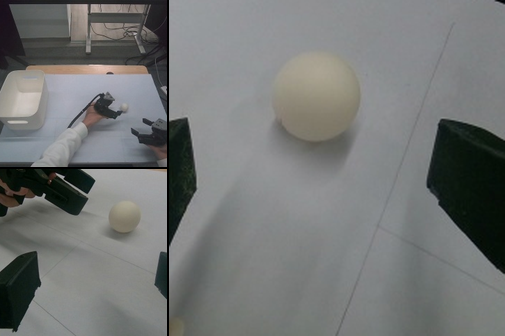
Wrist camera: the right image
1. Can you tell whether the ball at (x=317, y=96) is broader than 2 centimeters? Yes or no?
Yes
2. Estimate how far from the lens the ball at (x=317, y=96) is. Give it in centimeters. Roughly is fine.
Looks like 13 centimeters.
